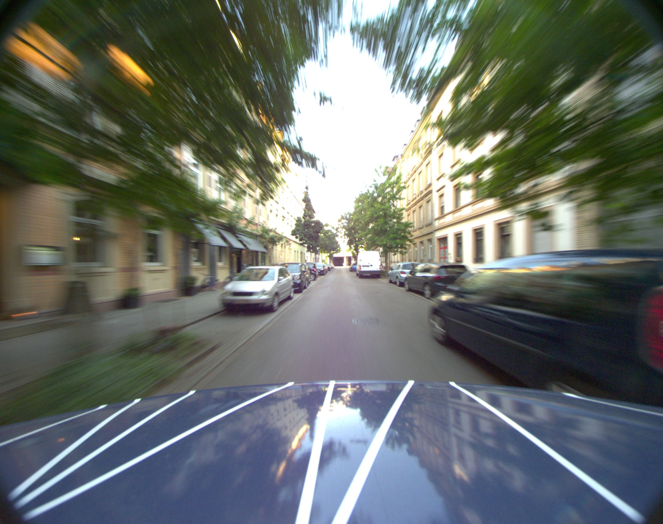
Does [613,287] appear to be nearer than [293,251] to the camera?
Yes

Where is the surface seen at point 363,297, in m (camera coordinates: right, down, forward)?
(1.44, 1.54, 10.96)

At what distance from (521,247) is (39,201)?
1613 cm

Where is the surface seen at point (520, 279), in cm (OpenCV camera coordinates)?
(209, 16, 259)

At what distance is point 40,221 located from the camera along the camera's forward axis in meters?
5.26

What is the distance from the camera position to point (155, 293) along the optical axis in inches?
335

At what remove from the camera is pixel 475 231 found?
14330mm

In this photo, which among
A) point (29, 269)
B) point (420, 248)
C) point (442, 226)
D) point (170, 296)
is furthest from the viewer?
point (420, 248)

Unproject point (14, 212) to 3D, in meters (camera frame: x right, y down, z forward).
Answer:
(-6.60, -1.07, 4.83)

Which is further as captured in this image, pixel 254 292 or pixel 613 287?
pixel 254 292

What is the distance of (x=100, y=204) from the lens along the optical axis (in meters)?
6.57

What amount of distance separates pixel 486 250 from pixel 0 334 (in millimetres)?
17375

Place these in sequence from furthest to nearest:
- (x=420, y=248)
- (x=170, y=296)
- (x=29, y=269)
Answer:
(x=420, y=248) > (x=170, y=296) > (x=29, y=269)

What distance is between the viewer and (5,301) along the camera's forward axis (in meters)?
4.73

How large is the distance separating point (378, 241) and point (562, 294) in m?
19.4

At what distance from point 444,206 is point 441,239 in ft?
8.60

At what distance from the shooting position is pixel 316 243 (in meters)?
23.6

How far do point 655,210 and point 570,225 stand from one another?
5.10 meters

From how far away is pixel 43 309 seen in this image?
5.30 metres

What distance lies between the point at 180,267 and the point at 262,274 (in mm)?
4314

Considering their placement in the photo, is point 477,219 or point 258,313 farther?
point 477,219

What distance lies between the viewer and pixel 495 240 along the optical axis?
12.4 metres

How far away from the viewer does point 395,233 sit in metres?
21.4
